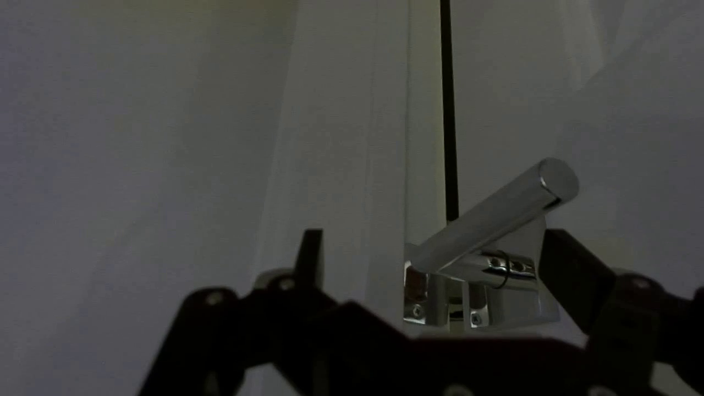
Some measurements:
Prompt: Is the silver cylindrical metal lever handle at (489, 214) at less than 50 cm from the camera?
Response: yes

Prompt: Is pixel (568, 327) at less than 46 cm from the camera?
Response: yes

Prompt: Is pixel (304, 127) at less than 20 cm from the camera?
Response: no

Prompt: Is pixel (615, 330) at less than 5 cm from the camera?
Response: no

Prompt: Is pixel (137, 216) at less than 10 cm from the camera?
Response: no

